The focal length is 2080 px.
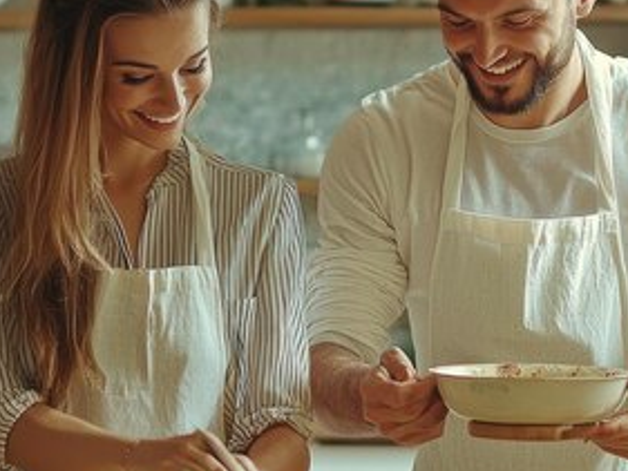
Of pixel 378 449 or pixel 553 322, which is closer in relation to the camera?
pixel 553 322

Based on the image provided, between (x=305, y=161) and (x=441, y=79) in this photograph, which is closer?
(x=441, y=79)

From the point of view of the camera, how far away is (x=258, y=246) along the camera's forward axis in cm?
289

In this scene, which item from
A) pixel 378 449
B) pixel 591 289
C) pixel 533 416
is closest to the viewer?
pixel 533 416

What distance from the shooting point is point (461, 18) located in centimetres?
277

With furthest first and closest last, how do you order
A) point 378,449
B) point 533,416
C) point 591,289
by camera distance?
point 378,449, point 591,289, point 533,416

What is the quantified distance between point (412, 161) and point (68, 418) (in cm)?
67

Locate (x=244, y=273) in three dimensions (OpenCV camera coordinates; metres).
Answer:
(-0.10, 0.05, 2.89)

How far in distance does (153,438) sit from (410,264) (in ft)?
1.67

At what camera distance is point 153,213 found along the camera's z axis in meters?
2.90

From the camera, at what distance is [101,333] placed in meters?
2.86

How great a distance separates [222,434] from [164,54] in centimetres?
54

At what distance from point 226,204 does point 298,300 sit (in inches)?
6.6

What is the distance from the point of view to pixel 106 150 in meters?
2.90

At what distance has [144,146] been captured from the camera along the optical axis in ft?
9.41

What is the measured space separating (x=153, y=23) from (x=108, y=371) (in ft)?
1.64

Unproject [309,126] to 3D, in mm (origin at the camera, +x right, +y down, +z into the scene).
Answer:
(-12, -296, 5630)

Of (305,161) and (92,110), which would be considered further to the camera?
(305,161)

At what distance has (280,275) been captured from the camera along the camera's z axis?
288 centimetres

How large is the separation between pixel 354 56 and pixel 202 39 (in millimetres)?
2947

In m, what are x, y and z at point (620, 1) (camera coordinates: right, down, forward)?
(0.79, -0.61, 5.38)

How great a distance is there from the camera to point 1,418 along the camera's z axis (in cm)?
272

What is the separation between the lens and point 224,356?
114 inches
